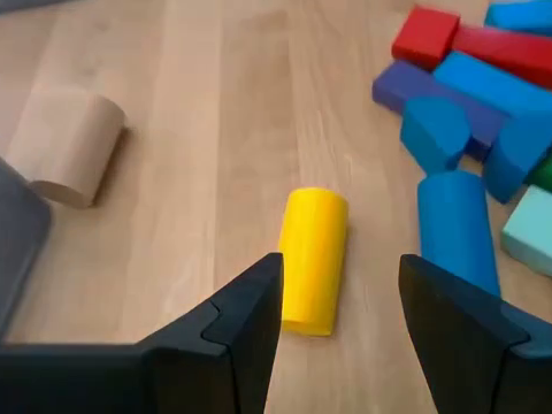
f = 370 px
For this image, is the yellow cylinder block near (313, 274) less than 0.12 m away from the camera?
No

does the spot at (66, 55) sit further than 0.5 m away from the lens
No

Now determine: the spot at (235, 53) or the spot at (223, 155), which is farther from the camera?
The spot at (235, 53)

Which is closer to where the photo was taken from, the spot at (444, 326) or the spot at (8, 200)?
The spot at (444, 326)

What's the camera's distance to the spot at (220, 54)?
0.265 m

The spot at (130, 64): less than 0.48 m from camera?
Yes

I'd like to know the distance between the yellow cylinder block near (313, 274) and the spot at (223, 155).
0.098 m

